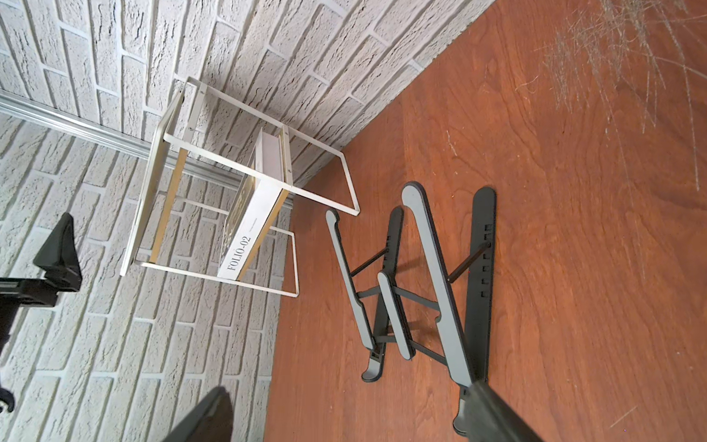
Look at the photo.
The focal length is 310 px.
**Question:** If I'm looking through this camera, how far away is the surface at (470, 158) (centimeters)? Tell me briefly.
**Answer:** The surface at (470, 158) sits about 44.0 cm away.

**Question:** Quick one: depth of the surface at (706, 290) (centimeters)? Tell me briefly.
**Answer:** Roughly 22.1 cm.

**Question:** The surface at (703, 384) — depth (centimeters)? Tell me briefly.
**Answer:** 21.1 cm or so.

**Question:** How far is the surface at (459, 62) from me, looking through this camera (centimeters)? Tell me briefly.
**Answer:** 51.1 cm, roughly.

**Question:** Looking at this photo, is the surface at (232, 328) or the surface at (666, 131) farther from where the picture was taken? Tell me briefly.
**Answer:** The surface at (232, 328) is further.

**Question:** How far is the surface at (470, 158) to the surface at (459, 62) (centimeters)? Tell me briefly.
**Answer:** Just about 17.3 cm.

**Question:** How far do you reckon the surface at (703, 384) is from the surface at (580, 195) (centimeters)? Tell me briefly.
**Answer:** ~15.9 cm

